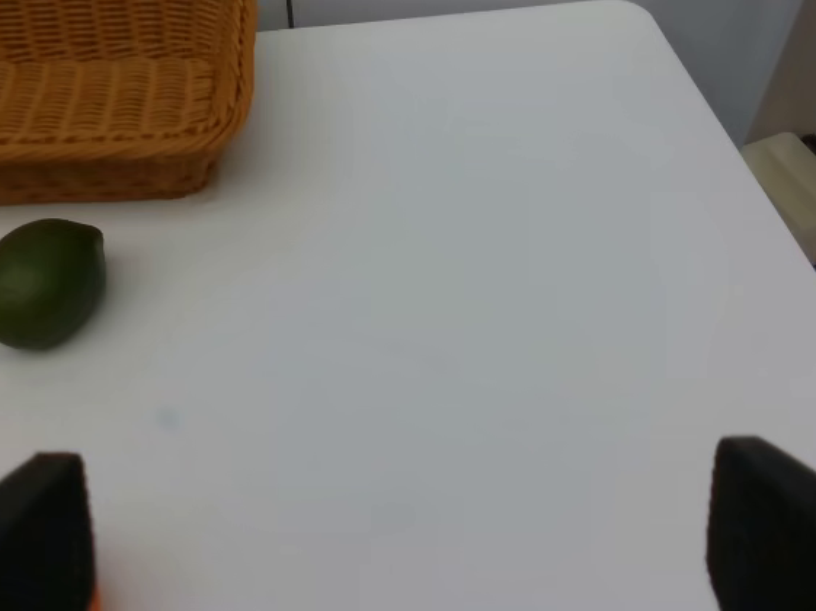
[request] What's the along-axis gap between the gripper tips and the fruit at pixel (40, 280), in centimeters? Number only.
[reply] 31.0
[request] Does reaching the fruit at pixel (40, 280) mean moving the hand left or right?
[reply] left
